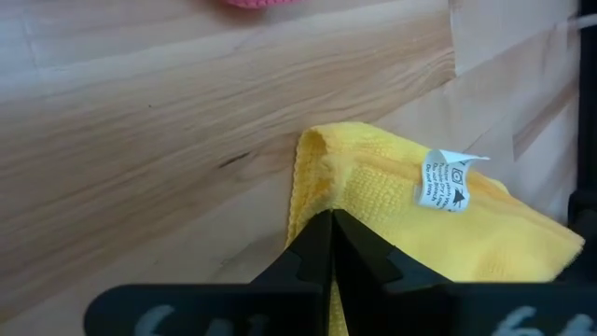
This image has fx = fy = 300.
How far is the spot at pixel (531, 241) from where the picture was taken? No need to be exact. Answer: 144 mm
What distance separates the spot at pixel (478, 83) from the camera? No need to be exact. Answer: 139 mm
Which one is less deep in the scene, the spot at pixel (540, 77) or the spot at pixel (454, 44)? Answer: the spot at pixel (454, 44)
